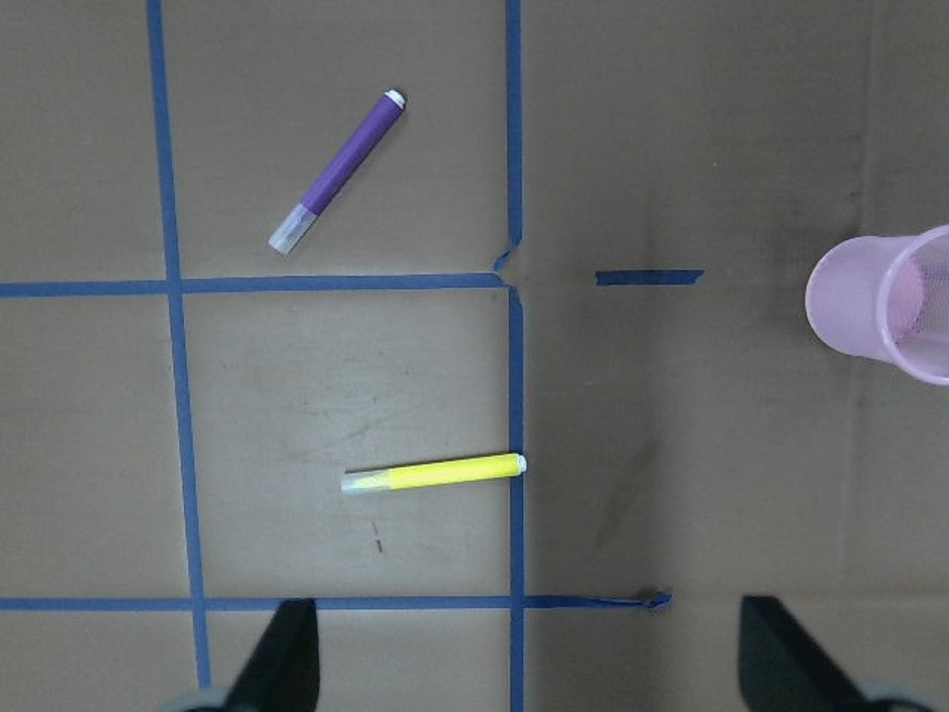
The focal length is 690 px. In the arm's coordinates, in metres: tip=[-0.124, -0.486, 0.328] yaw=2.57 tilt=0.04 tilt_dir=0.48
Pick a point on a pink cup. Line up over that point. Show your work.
Pink cup: pixel (878, 289)
Spot straight below the gripper: (504, 376)
Gap right in the picture ≈ 0.205 m
Gap up in the picture ≈ 0.062 m
Picture right, in the arm's axes = (cos(yaw), sin(yaw)) = (cos(2.57), sin(2.57)) = (-0.841, 0.541)
Picture up, in the arm's axes = (-sin(yaw), cos(yaw)) = (-0.541, -0.841)
Move = gap right * picture right + gap up * picture up = 0.205 * (-0.841, 0.541) + 0.062 * (-0.541, -0.841) = (-0.206, 0.059) m
Goal = tip + move = (-0.124, -0.486) + (-0.206, 0.059) = (-0.330, -0.427) m
Distance to move = sqrt((-0.206)^2 + 0.059^2) = 0.214 m
Lined up before moving (within 0.02 m)? 0.214 >= 0.02, so no
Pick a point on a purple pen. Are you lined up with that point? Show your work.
Purple pen: pixel (390, 104)
Spot straight below the gripper: (504, 376)
Gap right in the picture ≈ -0.074 m
Gap up in the picture ≈ 0.184 m
Picture right, in the arm's axes = (cos(yaw), sin(yaw)) = (cos(2.57), sin(2.57)) = (-0.841, 0.541)
Picture up, in the arm's axes = (-sin(yaw), cos(yaw)) = (-0.541, -0.841)
Move = gap right * picture right + gap up * picture up = -0.074 * (-0.841, 0.541) + 0.184 * (-0.541, -0.841) = (-0.037, -0.195) m
Goal = tip + move = (-0.124, -0.486) + (-0.037, -0.195) = (-0.161, -0.681) m
Distance to move = sqrt((-0.037)^2 + (-0.195)^2) = 0.198 m
Lined up (within 0.02 m)? 0.198 >= 0.02, so no
